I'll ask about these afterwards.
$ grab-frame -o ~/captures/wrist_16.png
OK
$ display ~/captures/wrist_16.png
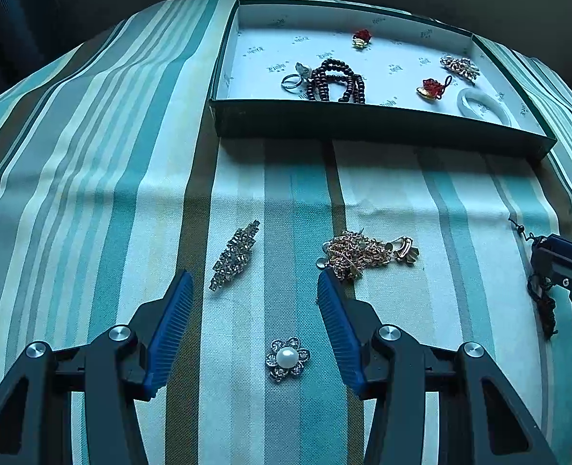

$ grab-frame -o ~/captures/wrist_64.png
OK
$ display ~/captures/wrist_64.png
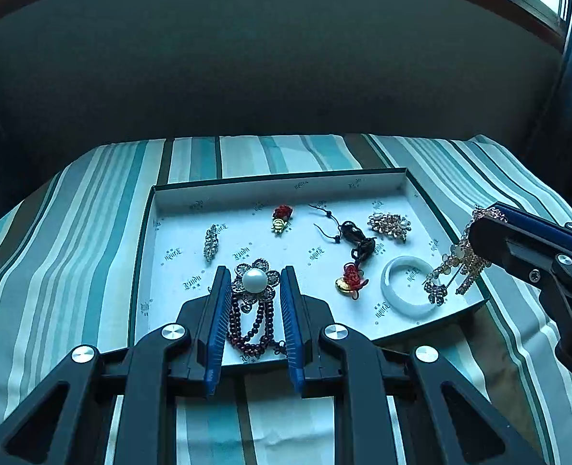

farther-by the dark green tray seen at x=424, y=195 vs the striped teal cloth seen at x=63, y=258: 6cm
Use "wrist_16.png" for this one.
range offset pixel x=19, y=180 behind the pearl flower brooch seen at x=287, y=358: 4cm
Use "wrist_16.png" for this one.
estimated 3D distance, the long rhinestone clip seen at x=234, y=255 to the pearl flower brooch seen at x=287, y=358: 6cm
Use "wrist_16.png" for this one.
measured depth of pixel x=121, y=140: 20cm
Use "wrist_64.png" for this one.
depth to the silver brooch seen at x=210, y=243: 30cm
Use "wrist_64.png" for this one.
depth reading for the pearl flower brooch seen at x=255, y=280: 12cm
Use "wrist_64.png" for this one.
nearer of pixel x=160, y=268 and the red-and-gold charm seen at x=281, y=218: Pixel x=160, y=268
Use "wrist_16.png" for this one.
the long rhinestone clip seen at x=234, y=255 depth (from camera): 16cm
